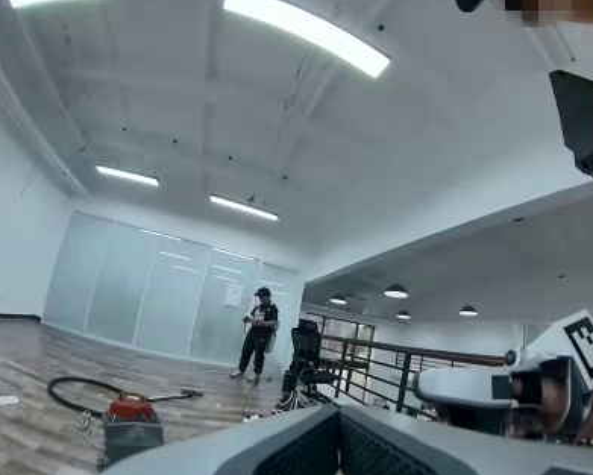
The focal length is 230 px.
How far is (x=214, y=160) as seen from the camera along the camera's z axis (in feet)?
15.41

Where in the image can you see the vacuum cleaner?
(131, 424)

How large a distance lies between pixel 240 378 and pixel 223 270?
241.8 centimetres

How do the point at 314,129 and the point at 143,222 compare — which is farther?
the point at 143,222

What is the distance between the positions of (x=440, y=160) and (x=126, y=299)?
614.1 cm

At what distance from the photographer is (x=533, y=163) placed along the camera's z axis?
1.33 metres

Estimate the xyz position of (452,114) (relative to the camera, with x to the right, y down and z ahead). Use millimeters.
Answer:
(1941, -1733, 2521)

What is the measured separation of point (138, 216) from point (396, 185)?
537.1 centimetres

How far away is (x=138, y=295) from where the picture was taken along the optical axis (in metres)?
4.49

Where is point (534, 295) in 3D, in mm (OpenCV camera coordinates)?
(6332, 1217, 4021)

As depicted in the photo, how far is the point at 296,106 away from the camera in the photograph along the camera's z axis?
3325 millimetres

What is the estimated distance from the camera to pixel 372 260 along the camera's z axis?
11.067ft

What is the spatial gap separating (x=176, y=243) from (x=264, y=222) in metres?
2.10

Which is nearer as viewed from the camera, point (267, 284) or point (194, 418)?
point (194, 418)

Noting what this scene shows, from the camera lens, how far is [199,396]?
236.9 centimetres

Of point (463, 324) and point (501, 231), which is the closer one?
point (501, 231)

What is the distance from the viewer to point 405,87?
8.395ft

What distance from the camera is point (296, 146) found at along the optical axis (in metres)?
4.05
